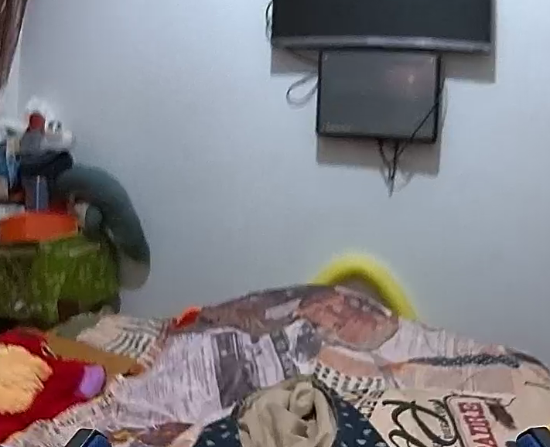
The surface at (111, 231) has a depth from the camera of 183.7 cm.
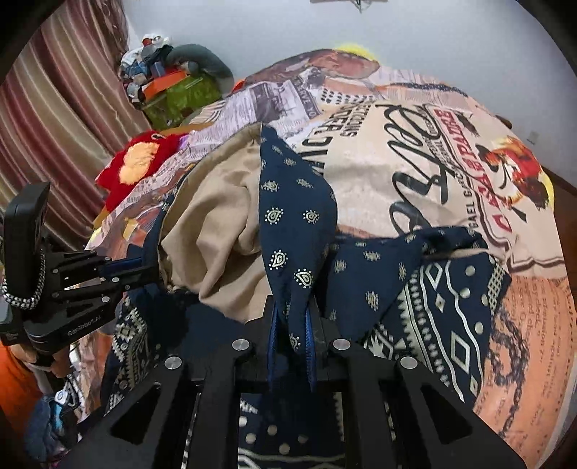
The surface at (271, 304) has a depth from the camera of 10.6 cm.
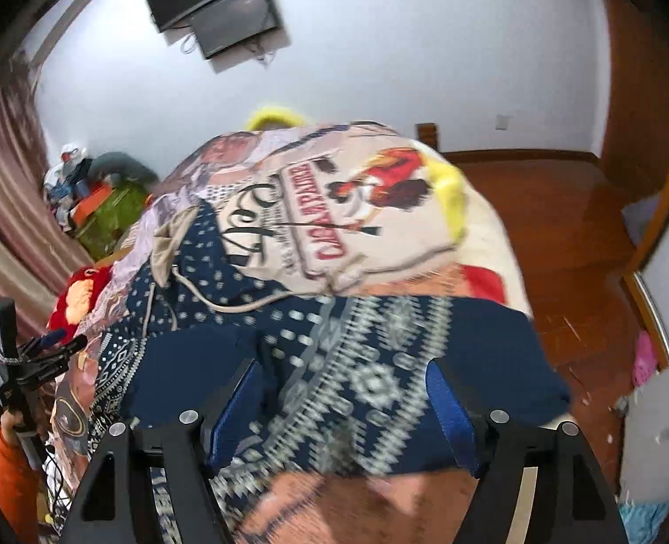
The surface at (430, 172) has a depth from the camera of 38.0 cm.
